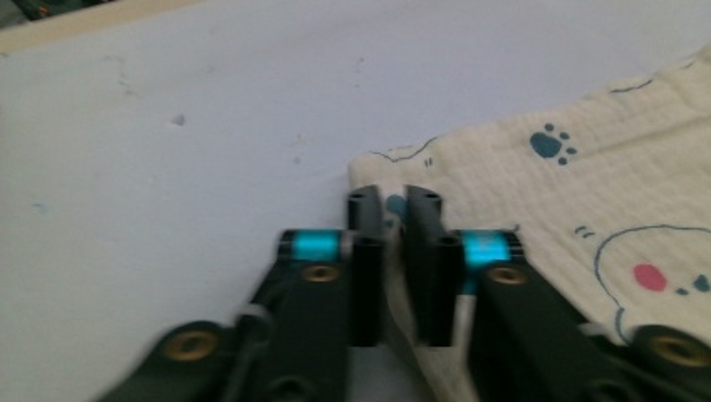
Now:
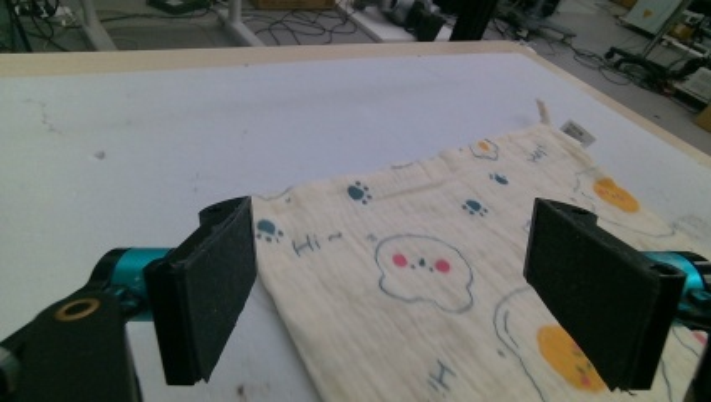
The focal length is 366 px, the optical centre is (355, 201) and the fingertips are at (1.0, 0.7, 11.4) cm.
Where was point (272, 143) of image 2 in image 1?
[399, 71]
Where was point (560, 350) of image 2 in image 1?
out of view
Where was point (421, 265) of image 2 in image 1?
[701, 289]
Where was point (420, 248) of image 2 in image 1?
[692, 253]
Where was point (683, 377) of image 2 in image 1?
out of view
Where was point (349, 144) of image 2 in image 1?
[523, 60]
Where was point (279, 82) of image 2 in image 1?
out of view
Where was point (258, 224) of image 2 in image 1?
[387, 203]
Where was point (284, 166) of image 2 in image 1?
[419, 107]
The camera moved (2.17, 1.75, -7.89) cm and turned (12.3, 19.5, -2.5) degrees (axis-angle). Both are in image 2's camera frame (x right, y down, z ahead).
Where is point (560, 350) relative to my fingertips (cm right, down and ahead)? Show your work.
In image 1: out of view, so can't triangulate
Estimated depth ≈ 18.2 cm
Right of the camera ≈ 10.3 cm
Down from the camera ≈ 7.6 cm
From the fingertips = (right, down, depth) - fingertips = (10.3, 7.6, 18.2) - (1.0, 0.7, 11.4) = (9.3, 6.9, 6.8) cm
Is that point where the fingertips would close? no
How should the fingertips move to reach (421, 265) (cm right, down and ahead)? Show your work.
In image 1: (701, 289)
Lens distortion: small
Without the rotation = (701, 289) rotated by (-12.3, -19.5, 2.5) degrees = (527, 360)
Parallax in x = 527 - 421 = 106 px
Pixels from centre = 527 - 355 = 172 px
Depth = (focal length × move right - pixels from centre × move ahead) / parallax = (366 × 2.17 - 172 × (-7.89)) / 106 = (794.22 - (-1357.08)) / 106 = 2151.3 / 106 = 20.3 cm
Right of the camera = (x - centre x) × depth / focal length = (421 - 355) × 20.3 / 366 = 3.7 cm
Down from the camera = (y - centre y) × depth / focal length = (265 - 201) × 20.3 / 366 = 3.5 cm
From the fingertips = (right, down, depth) - fingertips = (3.7, 3.5, 20.3) - (1.0, 0.7, 11.4) = (2.7, 2.8, 8.9) cm
Is that point where the fingertips would close? no
